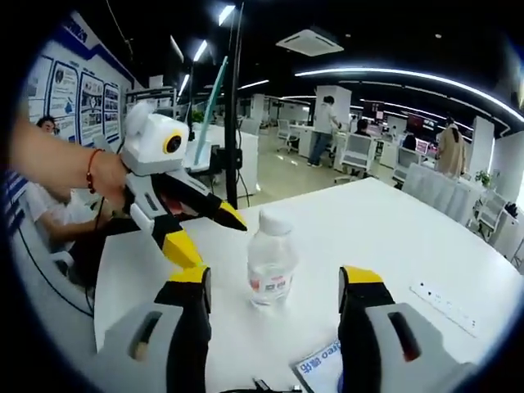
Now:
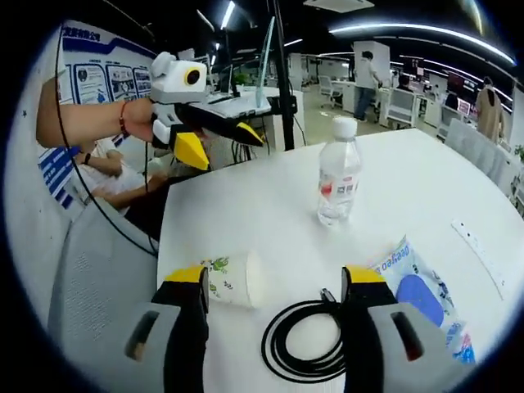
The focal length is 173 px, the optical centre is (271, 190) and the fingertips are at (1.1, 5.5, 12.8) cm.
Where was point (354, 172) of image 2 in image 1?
[285, 271]
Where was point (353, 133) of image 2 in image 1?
[286, 228]
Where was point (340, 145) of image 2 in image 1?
[271, 239]
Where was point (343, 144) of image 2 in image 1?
[275, 239]
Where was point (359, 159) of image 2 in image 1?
[293, 254]
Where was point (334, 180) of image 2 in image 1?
[261, 278]
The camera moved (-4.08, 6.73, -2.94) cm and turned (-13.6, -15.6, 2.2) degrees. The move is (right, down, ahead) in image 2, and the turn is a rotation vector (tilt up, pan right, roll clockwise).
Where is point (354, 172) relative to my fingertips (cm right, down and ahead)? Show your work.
In image 1: (285, 271)
Lens distortion: too large to triangulate
Depth ≈ 20.6 cm
Right of the camera ≈ 10.7 cm
Down from the camera ≈ -2.4 cm
From the fingertips = (right, down, depth) − fingertips = (10.7, -2.4, 20.6) − (1.1, 5.5, 12.8) = (9.6, -7.9, 7.8) cm
If I closed now, would that point be between the fingertips? no
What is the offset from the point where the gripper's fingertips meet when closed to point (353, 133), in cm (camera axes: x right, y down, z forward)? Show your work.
In image 1: (286, 228)
Lens distortion: too large to triangulate
Depth ≈ 18.3 cm
Right of the camera ≈ 9.8 cm
Down from the camera ≈ -6.9 cm
From the fingertips = (right, down, depth) − fingertips = (9.8, -6.9, 18.3) − (1.1, 5.5, 12.8) = (8.7, -12.4, 5.5) cm
If I closed now, would that point be between the fingertips? no
